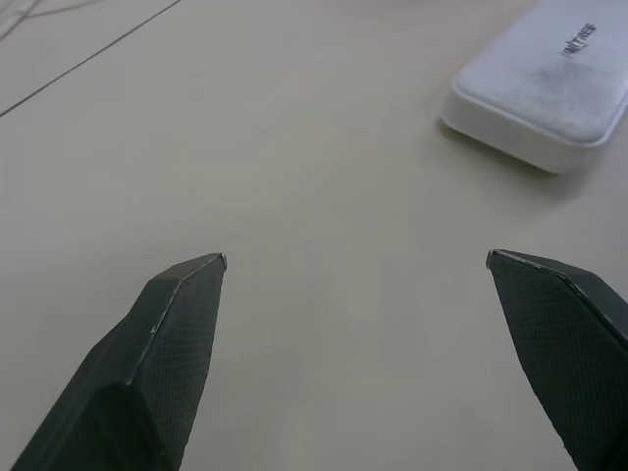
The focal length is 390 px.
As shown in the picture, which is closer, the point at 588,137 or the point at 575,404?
the point at 575,404

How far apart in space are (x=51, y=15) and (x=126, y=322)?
0.370m

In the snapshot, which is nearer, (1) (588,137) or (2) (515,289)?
(2) (515,289)

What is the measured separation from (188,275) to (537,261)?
0.248ft

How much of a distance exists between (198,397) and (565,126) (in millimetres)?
201

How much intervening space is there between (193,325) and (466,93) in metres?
0.186

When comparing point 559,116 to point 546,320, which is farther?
point 559,116

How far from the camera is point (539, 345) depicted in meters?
0.078

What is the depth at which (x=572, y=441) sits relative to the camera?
68 mm

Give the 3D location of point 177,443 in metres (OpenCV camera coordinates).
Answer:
(-0.023, 0.035, 0.066)

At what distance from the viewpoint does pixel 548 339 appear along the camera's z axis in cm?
7.5

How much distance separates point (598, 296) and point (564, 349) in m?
0.011

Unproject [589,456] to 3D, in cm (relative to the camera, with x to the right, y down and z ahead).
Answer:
(4.6, 3.7, 6.4)

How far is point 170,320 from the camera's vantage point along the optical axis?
66mm

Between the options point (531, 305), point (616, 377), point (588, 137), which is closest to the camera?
point (616, 377)

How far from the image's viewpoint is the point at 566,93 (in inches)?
7.76

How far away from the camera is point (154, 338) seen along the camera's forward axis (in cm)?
6.2

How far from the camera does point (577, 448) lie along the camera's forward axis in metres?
0.067

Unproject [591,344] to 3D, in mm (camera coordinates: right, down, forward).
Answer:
(47, 18, 64)

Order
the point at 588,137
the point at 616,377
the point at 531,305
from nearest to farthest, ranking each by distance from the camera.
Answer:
the point at 616,377, the point at 531,305, the point at 588,137

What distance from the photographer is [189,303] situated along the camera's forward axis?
7.5cm

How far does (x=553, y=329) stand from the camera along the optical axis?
2.91 inches

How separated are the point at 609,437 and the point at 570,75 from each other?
0.207 m
